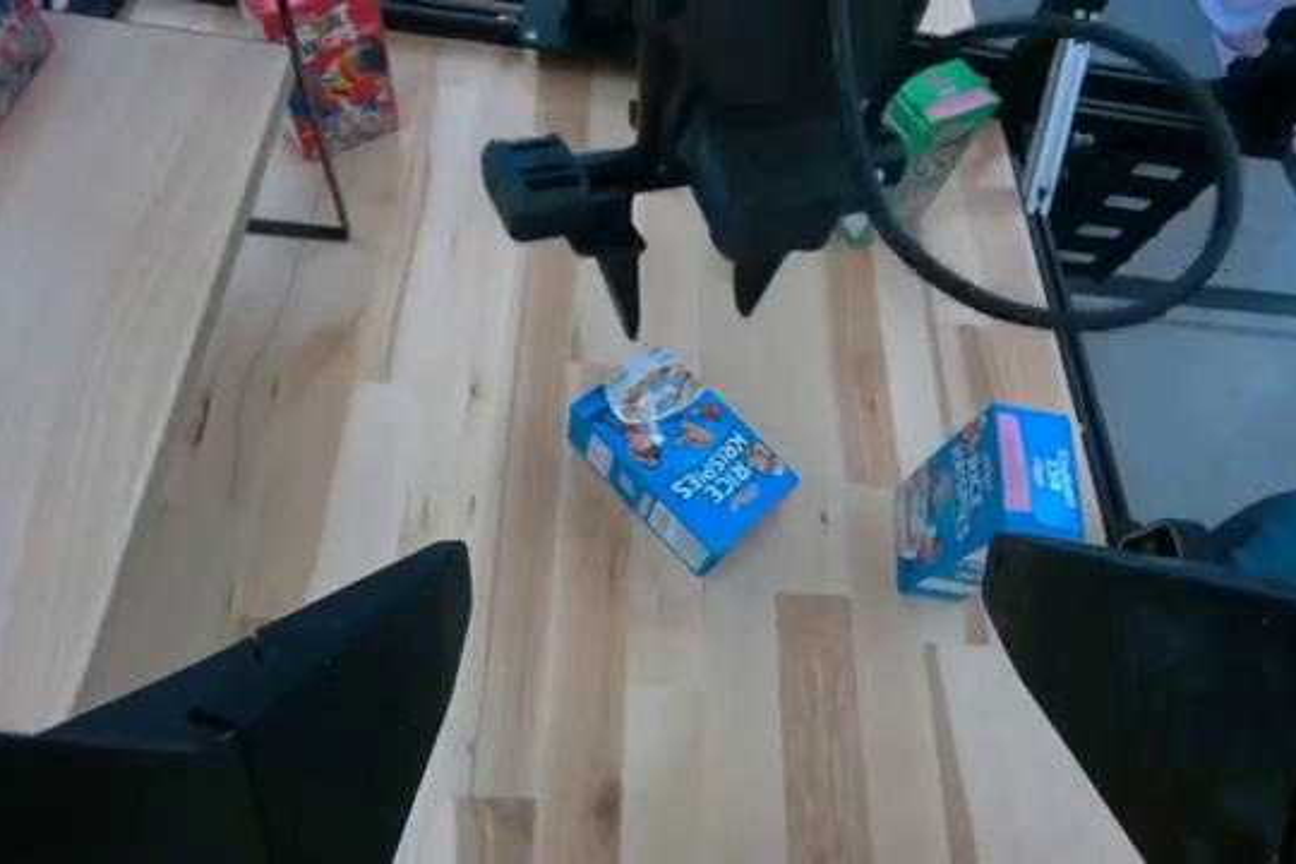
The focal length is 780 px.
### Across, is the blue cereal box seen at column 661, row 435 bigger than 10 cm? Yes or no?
no

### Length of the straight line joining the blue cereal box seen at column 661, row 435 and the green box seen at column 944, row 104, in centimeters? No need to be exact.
The green box seen at column 944, row 104 lies at a distance from the blue cereal box seen at column 661, row 435 of about 29 cm.

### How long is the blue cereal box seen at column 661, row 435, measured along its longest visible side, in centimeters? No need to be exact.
The true length of the blue cereal box seen at column 661, row 435, not its pixel size, is 12 cm.

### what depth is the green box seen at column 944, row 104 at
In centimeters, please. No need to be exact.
From the lens, the green box seen at column 944, row 104 is about 51 cm away.

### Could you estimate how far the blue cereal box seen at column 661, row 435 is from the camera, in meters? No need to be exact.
Relative to the camera, the blue cereal box seen at column 661, row 435 sits at a depth of 0.45 m.

